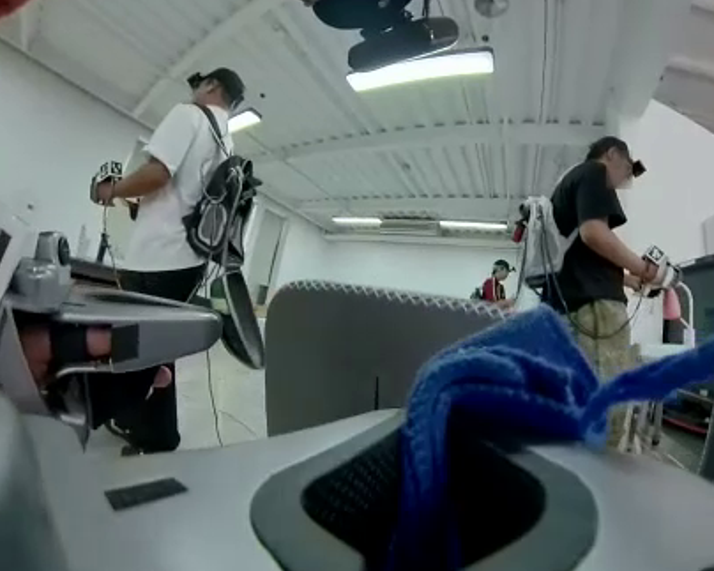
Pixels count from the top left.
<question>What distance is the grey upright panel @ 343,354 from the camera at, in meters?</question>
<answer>0.279</answer>
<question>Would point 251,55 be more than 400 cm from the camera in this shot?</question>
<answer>no</answer>
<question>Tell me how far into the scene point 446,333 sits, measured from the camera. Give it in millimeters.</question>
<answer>222</answer>
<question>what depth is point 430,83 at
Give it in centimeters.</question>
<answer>204.8</answer>
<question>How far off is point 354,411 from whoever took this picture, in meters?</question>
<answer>0.281</answer>
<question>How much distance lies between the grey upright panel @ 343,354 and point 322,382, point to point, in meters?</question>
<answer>0.049</answer>
